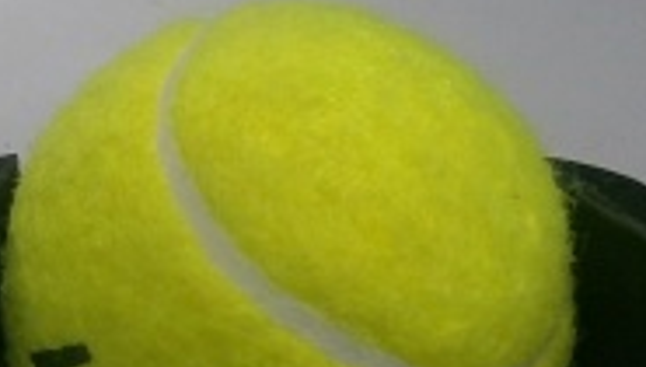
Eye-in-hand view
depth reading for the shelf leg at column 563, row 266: not in view
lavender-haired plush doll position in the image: not in frame
the ball at column 288, row 284 observed depth: 71 mm
distance between pixel column 399, row 347 and pixel column 340, row 354: 6 mm
pixel column 169, row 263 depth value: 71 mm
